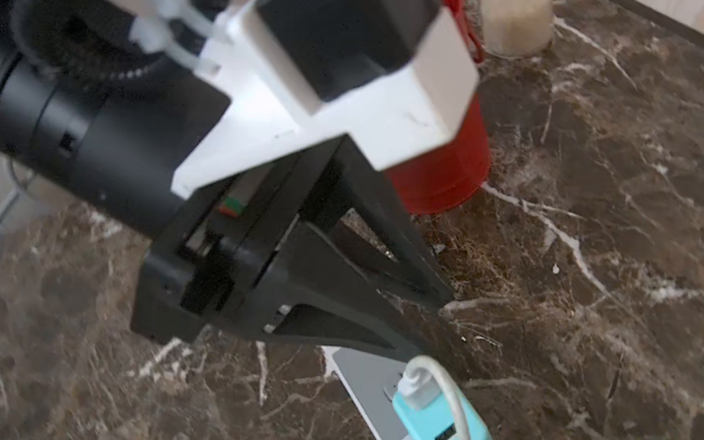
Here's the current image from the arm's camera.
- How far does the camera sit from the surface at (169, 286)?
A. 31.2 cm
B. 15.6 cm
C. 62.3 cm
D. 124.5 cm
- B. 15.6 cm
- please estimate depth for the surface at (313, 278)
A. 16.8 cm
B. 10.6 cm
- A. 16.8 cm
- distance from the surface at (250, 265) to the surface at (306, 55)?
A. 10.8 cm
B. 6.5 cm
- B. 6.5 cm
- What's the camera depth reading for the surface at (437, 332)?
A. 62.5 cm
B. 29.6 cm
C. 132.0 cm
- B. 29.6 cm
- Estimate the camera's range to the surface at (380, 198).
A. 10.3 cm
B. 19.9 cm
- B. 19.9 cm
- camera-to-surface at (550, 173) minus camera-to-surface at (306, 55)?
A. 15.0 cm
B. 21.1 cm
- B. 21.1 cm
